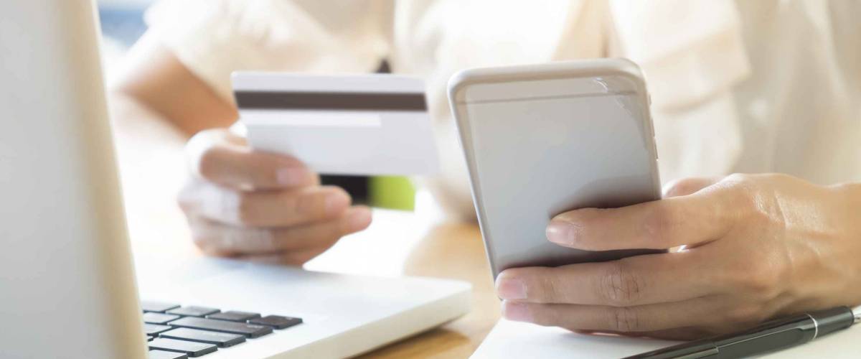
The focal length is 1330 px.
Operator: Give the true size of the credit card at column 339, row 121 along its longest axis. Give it in millimeters. Leave out the unit.
Robot: 90
Operator: Jaw opening for the smartphone at column 554, row 151? Give it in millimeters. Leave out the unit.
Robot: 74
Operator: Whats the length of the keyboard key at column 223, row 327
Give it in millimeters. Leave out the unit.
Robot: 37
Operator: I want to know how far the keyboard key at column 223, row 327 is from the smartphone at column 554, row 151. Give it in millimeters. Leave out the unit.
Robot: 142
